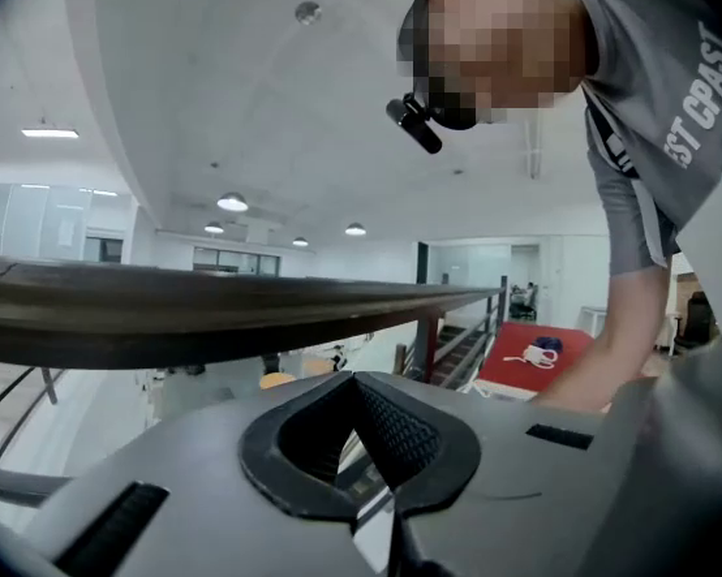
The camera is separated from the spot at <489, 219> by 13.5 ft.
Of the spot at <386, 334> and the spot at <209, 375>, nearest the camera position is the spot at <386, 334>.
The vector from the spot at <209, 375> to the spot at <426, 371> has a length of 26.0 ft.
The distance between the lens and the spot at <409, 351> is 13.1 ft.
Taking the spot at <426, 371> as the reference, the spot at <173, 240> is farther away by 14.9 ft.
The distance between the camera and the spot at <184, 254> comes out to 17.8 ft.
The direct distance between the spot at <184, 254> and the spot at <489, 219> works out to 31.0 ft.
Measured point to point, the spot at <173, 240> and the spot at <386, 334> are 24.7 ft apart.
